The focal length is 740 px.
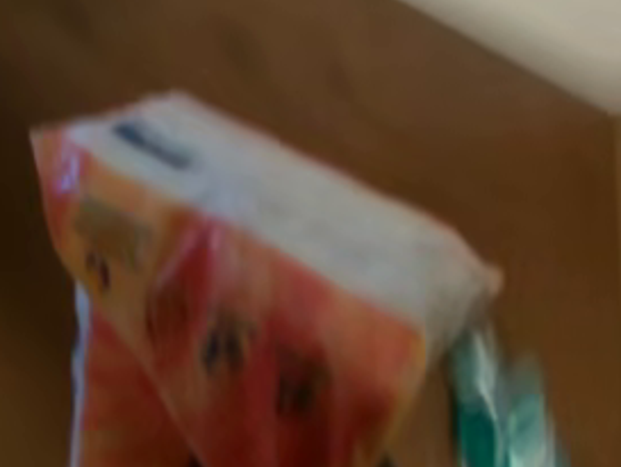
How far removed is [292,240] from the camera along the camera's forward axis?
0.09 metres

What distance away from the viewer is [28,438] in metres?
0.29

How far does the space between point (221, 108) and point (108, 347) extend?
295 mm

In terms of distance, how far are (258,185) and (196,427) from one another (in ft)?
0.10

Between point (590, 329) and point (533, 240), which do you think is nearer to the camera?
point (533, 240)

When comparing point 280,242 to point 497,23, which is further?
point 497,23

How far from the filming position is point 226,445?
7.7 centimetres

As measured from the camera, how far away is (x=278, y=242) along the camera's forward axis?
0.274ft

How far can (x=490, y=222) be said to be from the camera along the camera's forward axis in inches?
21.58

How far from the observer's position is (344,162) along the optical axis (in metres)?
0.44

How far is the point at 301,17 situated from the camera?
0.43m

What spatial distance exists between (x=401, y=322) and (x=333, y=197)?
2.4 centimetres

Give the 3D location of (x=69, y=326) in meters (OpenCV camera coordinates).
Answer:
(-0.101, 0.039, 0.305)

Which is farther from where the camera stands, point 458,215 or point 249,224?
point 458,215

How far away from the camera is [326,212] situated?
92mm

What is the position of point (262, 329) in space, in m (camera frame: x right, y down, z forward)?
(-0.005, 0.010, 0.078)

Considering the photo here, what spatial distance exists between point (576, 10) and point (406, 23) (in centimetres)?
14.0

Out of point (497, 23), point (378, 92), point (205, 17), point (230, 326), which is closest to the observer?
point (230, 326)

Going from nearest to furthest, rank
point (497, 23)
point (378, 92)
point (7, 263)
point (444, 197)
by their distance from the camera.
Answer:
point (7, 263)
point (378, 92)
point (444, 197)
point (497, 23)

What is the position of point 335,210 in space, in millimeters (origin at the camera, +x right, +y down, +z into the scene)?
(3, -3, 93)

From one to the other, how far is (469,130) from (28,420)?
0.37m

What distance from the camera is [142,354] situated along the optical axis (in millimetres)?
85

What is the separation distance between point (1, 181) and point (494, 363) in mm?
322
